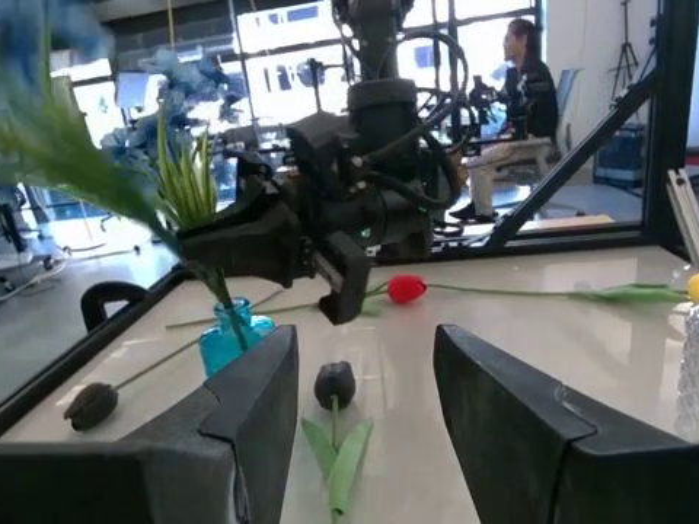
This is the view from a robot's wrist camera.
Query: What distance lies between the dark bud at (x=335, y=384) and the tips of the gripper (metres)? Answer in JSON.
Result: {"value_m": 0.30}
